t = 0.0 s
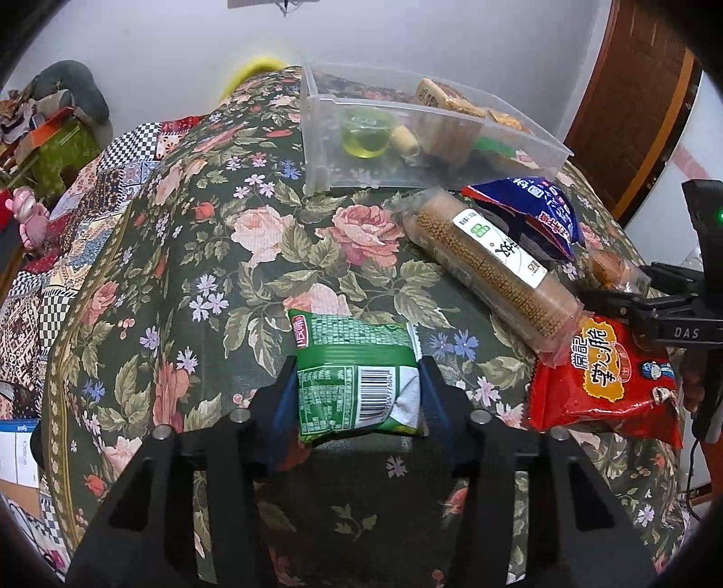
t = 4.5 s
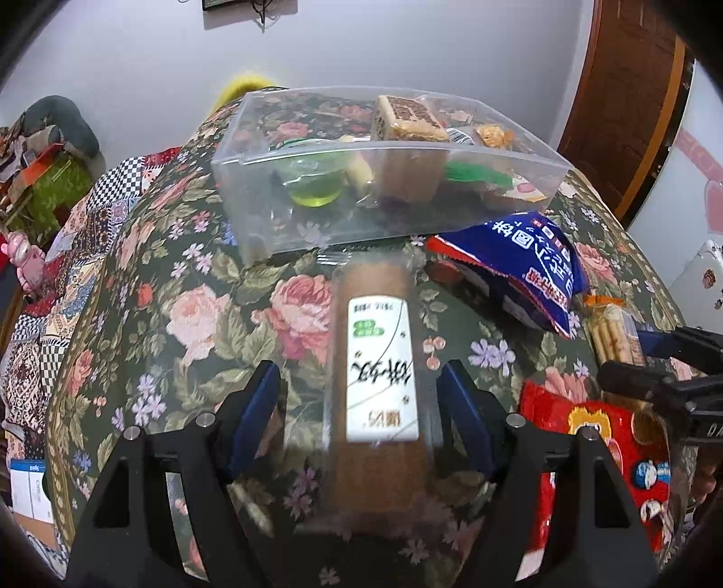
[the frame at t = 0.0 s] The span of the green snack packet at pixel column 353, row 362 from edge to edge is 5 centimetres.
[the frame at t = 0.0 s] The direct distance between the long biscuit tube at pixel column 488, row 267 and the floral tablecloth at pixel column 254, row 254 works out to 13 centimetres.
